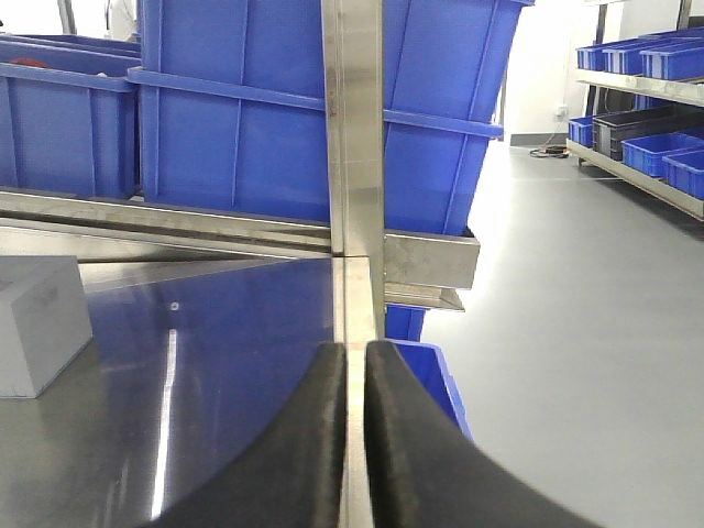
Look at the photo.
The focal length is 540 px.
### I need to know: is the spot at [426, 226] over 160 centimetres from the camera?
Nope.

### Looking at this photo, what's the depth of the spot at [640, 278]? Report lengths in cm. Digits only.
242.6

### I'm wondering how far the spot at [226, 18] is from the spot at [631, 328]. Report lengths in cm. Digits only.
190.7

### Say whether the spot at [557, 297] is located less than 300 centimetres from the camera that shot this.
Yep.

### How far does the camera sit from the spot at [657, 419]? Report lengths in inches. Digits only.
60.8

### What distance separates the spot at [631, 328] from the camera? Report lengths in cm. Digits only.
202.7

